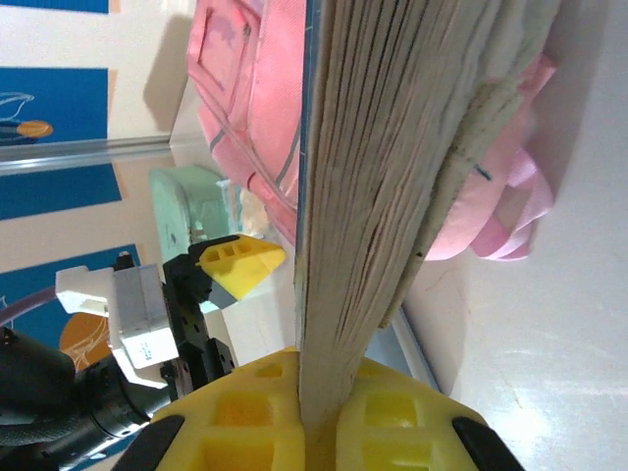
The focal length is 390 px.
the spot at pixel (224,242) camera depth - 11.4 in
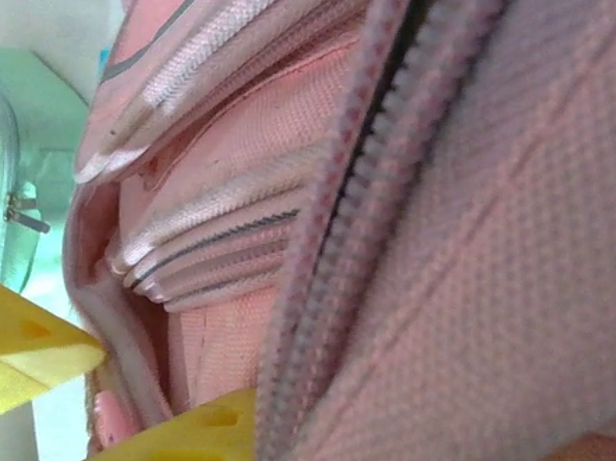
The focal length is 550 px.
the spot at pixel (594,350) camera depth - 1.6 in
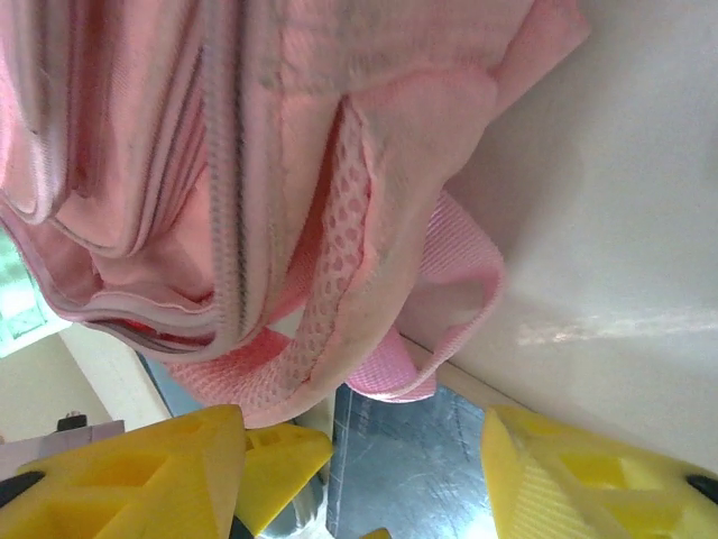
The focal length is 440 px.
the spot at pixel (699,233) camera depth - 3.7 in
